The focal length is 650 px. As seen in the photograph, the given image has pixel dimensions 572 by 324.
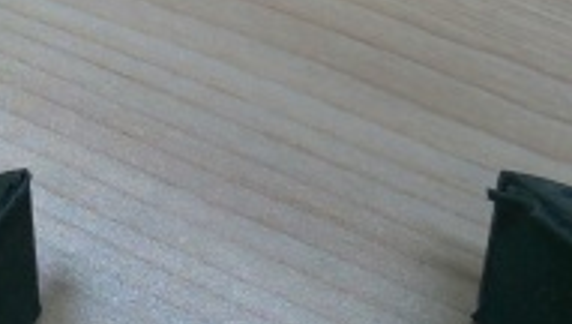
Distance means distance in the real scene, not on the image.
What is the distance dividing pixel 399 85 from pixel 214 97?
0.121ft

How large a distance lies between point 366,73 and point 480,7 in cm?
3.2

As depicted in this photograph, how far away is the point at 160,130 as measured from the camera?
4.76 inches

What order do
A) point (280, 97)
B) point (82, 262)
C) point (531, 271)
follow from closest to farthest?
1. point (531, 271)
2. point (82, 262)
3. point (280, 97)

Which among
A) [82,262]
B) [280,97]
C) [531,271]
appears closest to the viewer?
[531,271]

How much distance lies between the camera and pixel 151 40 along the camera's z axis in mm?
131

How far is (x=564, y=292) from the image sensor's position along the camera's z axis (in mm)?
81

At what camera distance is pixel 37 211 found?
0.11 m

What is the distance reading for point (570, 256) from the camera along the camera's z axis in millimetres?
79

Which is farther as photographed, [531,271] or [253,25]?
[253,25]

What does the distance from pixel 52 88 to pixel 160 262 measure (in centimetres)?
4.2

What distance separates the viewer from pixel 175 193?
115 millimetres

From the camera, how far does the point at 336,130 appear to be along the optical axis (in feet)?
0.41

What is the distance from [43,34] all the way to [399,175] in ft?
0.25

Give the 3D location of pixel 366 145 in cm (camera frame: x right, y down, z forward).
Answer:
(1.5, -0.3, 12.5)

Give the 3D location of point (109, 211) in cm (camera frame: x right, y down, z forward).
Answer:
(-3.1, 0.9, 11.2)

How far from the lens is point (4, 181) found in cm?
7.9

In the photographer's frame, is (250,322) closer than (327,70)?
Yes

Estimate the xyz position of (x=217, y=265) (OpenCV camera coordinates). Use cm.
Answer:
(-1.2, 1.7, 10.9)

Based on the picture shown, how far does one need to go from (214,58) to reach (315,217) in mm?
39

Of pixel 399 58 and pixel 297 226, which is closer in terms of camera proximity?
pixel 297 226

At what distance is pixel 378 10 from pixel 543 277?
0.07 metres

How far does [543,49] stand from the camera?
141mm
